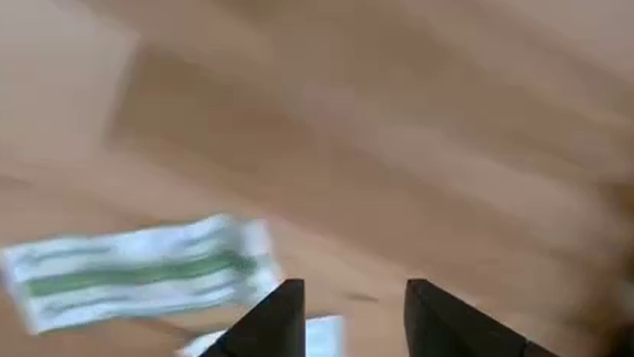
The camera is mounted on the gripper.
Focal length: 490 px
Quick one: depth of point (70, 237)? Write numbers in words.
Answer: fifteen centimetres
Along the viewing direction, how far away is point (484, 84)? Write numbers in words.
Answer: fifteen centimetres
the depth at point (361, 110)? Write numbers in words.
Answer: fifteen centimetres
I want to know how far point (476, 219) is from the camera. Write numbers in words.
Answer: seventeen centimetres
